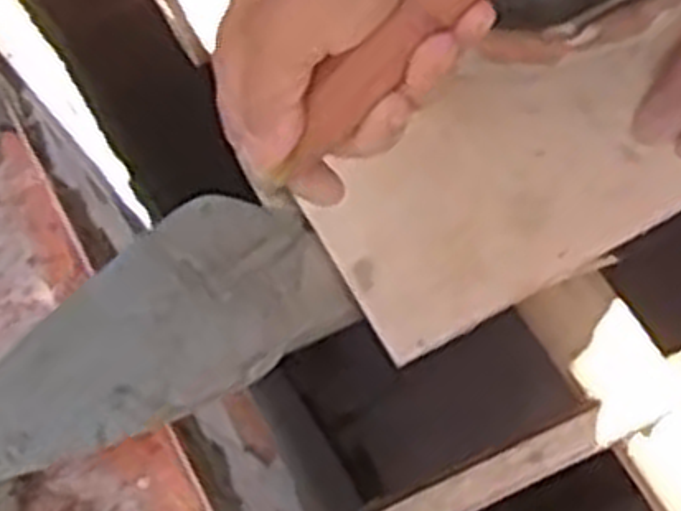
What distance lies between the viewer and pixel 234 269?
488 mm

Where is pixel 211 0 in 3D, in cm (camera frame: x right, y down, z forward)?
(-9.5, -18.9, 90.6)

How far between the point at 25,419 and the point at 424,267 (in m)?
0.398

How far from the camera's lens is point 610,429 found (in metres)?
0.856

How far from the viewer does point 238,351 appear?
46.5cm

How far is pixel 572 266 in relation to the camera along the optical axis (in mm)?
845

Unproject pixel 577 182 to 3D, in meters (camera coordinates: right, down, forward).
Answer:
(0.165, -0.051, 0.849)

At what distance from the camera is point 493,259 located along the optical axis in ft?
2.758

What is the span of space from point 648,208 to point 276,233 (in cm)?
43.6

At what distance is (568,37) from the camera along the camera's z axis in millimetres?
715

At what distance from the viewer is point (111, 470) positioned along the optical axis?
501 mm

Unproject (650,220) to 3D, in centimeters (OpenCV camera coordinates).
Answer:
(21.7, -2.5, 85.5)

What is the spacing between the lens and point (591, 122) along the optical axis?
2.855 feet

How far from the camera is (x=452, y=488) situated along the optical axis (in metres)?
0.827

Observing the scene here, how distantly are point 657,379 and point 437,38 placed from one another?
0.517 meters

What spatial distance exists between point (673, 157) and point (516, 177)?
0.110 meters
